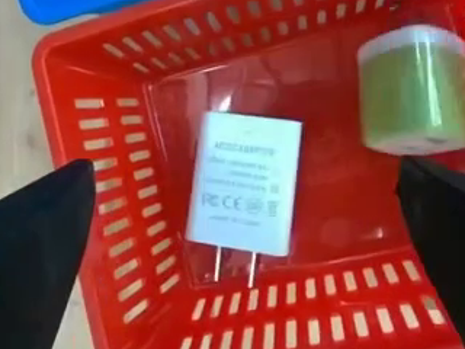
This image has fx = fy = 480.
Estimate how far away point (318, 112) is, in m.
0.186
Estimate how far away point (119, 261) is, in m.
0.160
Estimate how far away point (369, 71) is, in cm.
16.3
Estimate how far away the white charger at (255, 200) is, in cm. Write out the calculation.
Physical span: about 3.6 cm
Edges: (192, 193), (294, 205)
Apparent span = sqrt((294 - 192)^2 + (205 - 193)^2) = 103 px
Depth = focal length * physical span / apparent span = 480 * 3.6 / 103 = 16.8 cm
